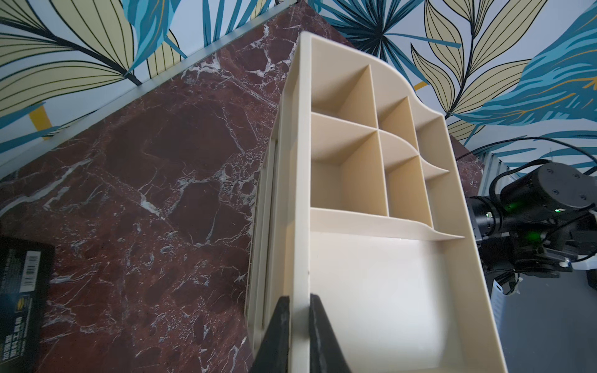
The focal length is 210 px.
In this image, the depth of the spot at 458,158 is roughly 23.3in.
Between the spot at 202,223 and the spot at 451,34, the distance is 27.2in.
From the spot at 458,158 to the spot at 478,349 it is 22.2in.
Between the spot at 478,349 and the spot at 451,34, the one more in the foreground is the spot at 478,349.
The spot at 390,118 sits 8.5in from the camera.
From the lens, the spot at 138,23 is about 13.5in away.
